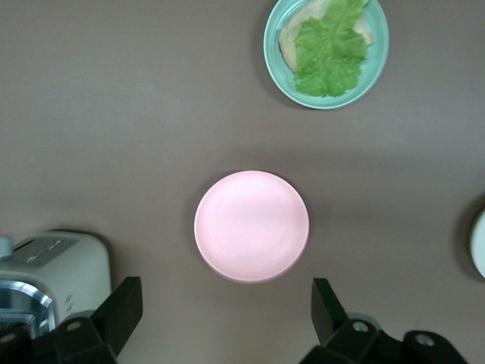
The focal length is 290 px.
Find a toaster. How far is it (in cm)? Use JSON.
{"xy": [54, 273], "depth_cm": 38.2}
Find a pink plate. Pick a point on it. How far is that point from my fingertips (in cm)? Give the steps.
Where the fingertips would meet: pixel (226, 296), depth ≈ 16.4 cm
Pink plate: pixel (251, 224), depth ≈ 53.0 cm
Ahead = object depth - fingertip depth = 53.0 - 16.4 = 36.6 cm
Right of the fingertips ≈ 2.3 cm
Down from the fingertips ≈ 0.8 cm
Straight-line distance = √(ahead² + right² + down²) = √(36.6² + 2.3² + 0.8²) = 36.7 cm
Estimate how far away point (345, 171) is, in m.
0.523
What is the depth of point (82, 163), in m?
0.506
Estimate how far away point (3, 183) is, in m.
0.506
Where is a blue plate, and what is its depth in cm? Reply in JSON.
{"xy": [286, 75], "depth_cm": 48.5}
